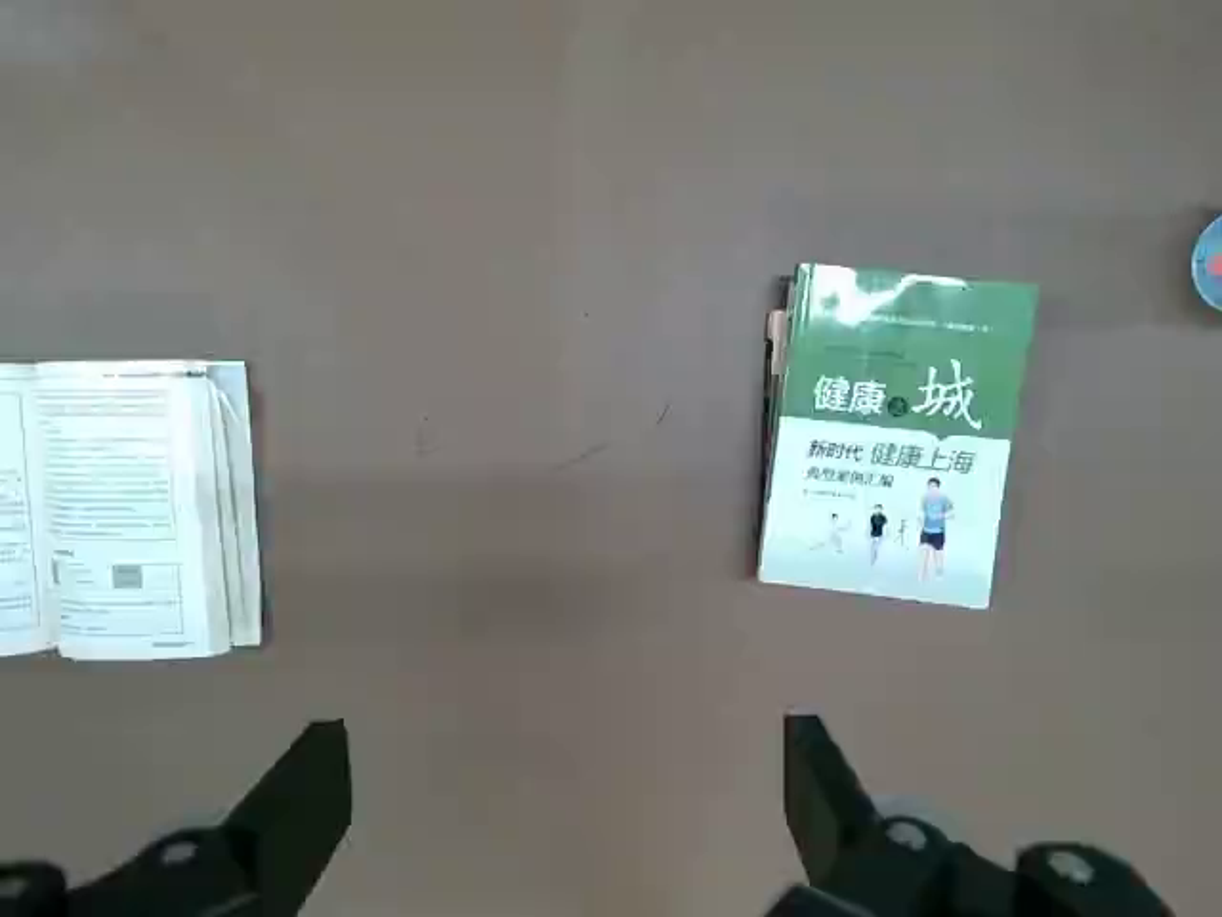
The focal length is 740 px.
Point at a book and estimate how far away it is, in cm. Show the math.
Pixel: (892, 405)
Edge pixels: (868, 592), (908, 274)
Apparent size = √((908 - 868)² + (592 - 274)²) = 321 px
True size ≈ 23.8 cm
Distance = focal length · true size / apparent size = 740 · 23.8 / 321 = 54.9 cm
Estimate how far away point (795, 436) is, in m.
0.551
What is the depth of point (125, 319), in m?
0.606
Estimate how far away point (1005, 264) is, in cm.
56.9
